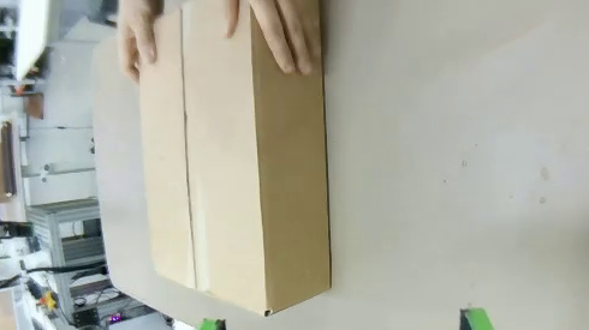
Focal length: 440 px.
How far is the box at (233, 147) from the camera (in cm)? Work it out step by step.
Physical span ≈ 28.6 cm
Endpoints: (229, 39), (240, 306)
Apparent span = √((240 − 229)² + (306 − 39)²) = 267 px
Depth = focal length × physical span / apparent span = 440 × 28.6 / 267 = 47.1 cm
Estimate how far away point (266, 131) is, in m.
0.422
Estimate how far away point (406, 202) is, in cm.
42.9
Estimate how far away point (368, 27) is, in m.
0.426
